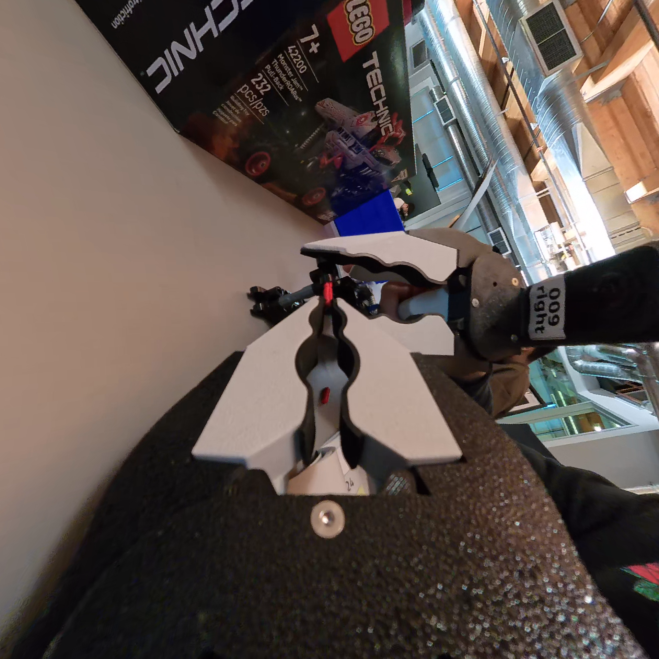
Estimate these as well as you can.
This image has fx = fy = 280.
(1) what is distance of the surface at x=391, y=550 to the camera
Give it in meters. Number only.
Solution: 0.046
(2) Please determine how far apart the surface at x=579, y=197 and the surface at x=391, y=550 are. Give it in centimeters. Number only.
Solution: 423.4
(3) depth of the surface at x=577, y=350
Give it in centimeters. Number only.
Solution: 391.1
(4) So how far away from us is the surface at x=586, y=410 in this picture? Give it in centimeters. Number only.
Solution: 397.0
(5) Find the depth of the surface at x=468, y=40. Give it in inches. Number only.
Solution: 172.5
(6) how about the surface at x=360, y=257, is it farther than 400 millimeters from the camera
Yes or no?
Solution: No.
